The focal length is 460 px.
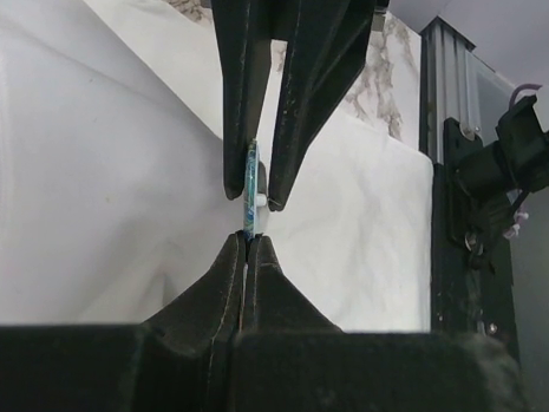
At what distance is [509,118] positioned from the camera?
20.44 inches

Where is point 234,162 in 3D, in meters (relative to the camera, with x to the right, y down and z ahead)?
(-0.014, -0.015, 0.157)

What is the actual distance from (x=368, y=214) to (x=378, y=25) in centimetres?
30.2

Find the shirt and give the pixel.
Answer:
(66,135)

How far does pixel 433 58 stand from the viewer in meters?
0.701

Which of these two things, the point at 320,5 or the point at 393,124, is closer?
the point at 320,5

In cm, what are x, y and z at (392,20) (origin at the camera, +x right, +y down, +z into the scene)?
(17.5, -27.5, 67.3)

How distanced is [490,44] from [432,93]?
216mm

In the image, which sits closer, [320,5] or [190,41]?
[320,5]

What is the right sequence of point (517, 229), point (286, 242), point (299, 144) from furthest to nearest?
point (517, 229), point (286, 242), point (299, 144)

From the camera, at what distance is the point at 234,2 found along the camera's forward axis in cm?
13.9

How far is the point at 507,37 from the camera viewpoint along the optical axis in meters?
0.754

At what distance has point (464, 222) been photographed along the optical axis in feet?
1.807

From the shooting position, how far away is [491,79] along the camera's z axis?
2.550 feet

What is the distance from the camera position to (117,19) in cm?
39.2

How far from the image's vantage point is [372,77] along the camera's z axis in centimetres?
58.3

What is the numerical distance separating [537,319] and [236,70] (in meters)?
0.568

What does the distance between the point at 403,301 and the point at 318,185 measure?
140 mm
